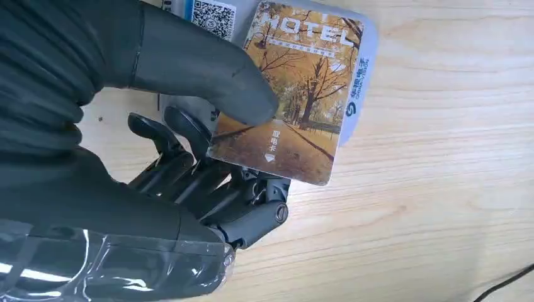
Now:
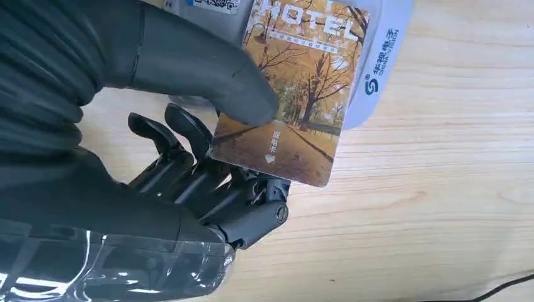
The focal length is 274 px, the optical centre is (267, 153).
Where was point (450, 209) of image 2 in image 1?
[429, 221]
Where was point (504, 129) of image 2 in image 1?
[464, 142]
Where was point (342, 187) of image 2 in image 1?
[330, 207]
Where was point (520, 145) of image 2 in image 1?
[479, 156]
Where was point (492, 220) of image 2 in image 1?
[466, 229]
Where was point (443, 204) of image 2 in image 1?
[422, 216]
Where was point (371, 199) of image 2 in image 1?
[357, 217]
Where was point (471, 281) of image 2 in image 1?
[456, 293]
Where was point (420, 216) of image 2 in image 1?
[403, 230]
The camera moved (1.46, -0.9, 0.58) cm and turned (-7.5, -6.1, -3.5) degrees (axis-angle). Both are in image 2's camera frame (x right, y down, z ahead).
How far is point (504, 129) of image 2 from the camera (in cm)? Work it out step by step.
Match in image 1: (464, 142)
Lens distortion: small
Corrected for the turn = (464, 142) rotated by (7.5, 6.1, 3.5) degrees = (516, 117)
Disparity in x = 516 - 504 = 12 px
Pixels from centre = 516 - 267 = 249 px
Depth = (focal length × move right - pixels from centre × move ahead) / disparity = (274 × 1.46 - 249 × 0.58) / 12 = (400.04 - 144.42) / 12 = 255.62 / 12 = 21.3 cm
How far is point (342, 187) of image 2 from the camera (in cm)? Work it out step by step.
Match in image 1: (330, 207)
Lens distortion: small
Corrected for the turn = (330, 207) rotated by (7.5, 6.1, 3.5) degrees = (358, 176)
Disparity in x = 358 - 342 = 16 px
Pixels from centre = 358 - 267 = 91 px
Depth = (focal length × move right - pixels from centre × move ahead) / disparity = (274 × 1.46 - 91 × 0.58) / 16 = (400.04 - 52.78) / 16 = 347.26 / 16 = 21.7 cm
